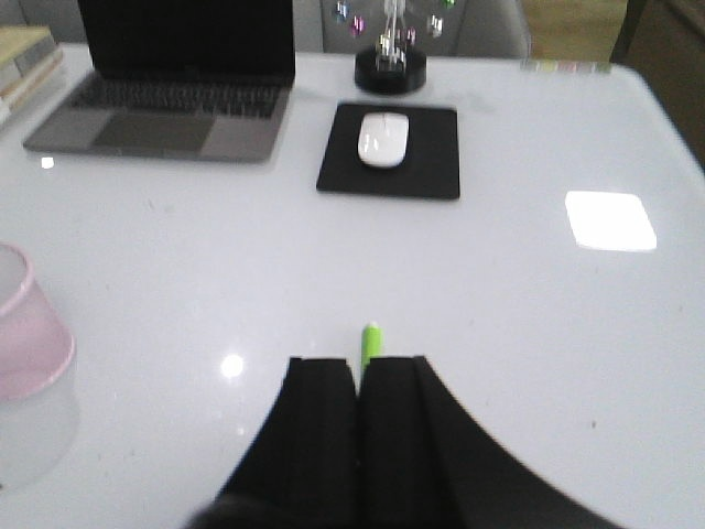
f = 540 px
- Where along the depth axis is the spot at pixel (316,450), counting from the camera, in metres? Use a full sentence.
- In camera coordinates, the spot at pixel (316,450) has a depth of 0.085 metres.
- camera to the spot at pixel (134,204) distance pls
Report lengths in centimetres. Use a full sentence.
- The camera sees the spot at pixel (134,204) at a depth of 60.8 centimetres.
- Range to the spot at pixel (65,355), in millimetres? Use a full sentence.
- In this image, the depth of the spot at pixel (65,355) is roughly 449 millimetres.
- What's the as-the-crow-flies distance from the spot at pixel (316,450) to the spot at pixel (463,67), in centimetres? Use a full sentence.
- The segment joining the spot at pixel (316,450) and the spot at pixel (463,67) has a length of 85.1 centimetres.
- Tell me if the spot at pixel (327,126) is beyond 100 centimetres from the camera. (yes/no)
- no
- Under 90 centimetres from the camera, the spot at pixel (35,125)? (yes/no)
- yes
